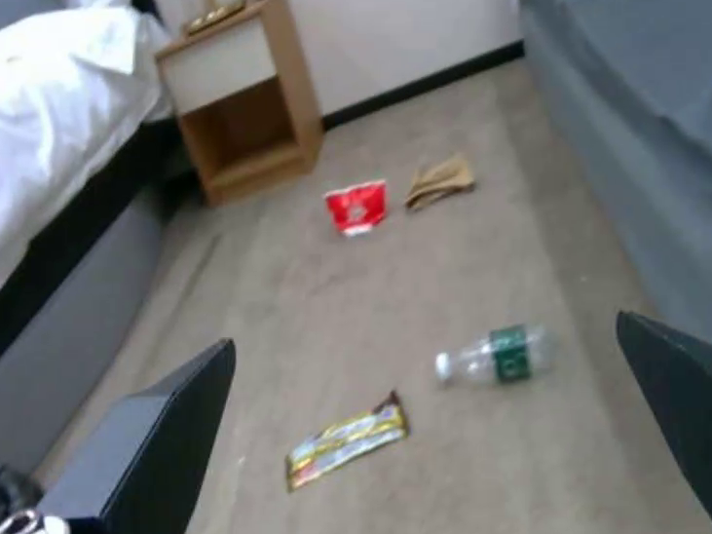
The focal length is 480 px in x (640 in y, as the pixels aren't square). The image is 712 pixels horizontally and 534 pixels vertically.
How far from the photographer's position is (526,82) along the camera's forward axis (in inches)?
63.06

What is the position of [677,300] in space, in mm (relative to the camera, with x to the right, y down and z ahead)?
(410, 32, 581)

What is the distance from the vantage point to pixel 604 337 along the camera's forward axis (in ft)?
2.408

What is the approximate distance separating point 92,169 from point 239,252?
1.338 ft

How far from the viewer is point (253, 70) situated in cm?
159.4

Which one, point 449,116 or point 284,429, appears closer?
point 284,429

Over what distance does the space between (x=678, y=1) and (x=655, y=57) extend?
174mm

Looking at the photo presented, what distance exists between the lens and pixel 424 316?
93.9 cm

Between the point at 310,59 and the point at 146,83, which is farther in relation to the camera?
the point at 310,59

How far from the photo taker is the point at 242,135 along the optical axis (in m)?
2.017

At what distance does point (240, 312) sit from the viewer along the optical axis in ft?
3.956

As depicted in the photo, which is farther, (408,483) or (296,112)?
(296,112)

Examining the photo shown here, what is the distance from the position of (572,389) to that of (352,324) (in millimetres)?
458

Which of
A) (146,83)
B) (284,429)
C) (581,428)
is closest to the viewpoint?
(581,428)

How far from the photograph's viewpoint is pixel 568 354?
740 millimetres

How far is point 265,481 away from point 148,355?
1.890ft

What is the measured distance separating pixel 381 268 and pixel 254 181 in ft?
2.651

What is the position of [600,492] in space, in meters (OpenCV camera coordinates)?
(0.304, 0.211, 0.569)

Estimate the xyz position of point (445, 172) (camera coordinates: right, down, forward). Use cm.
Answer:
(23.4, -18.3, 124.0)

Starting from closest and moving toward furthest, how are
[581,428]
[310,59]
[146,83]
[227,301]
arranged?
[581,428] → [227,301] → [146,83] → [310,59]

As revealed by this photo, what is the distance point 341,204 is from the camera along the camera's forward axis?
50.51 inches

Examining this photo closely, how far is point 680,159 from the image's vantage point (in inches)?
19.70

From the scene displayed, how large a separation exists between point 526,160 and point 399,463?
2.528 feet
